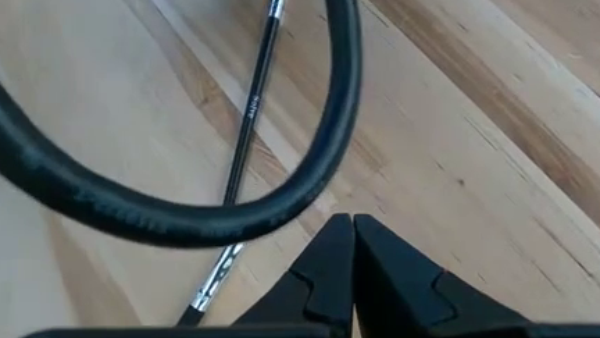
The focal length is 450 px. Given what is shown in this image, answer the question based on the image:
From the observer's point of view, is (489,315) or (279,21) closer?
(489,315)

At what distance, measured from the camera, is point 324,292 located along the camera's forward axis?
2.63 inches

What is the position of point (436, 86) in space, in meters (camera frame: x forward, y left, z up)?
(0.208, -0.064, 0.039)

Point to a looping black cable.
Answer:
(210, 227)

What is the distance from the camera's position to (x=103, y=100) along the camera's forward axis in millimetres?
232

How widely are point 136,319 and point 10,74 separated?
150 mm

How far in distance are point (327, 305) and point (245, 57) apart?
7.16 inches

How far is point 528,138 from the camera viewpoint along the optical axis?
0.643 feet

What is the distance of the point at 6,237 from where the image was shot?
0.724 feet

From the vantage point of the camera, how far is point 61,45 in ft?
0.80

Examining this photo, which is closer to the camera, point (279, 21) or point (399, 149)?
point (399, 149)

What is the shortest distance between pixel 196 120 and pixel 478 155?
0.437 ft

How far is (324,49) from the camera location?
0.725ft

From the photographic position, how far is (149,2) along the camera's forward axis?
0.24 meters

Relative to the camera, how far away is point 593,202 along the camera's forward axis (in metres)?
0.19

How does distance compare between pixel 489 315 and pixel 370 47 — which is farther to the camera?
pixel 370 47

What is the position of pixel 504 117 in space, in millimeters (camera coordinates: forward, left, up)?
(200, -93, 23)

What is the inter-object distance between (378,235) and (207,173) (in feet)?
0.45
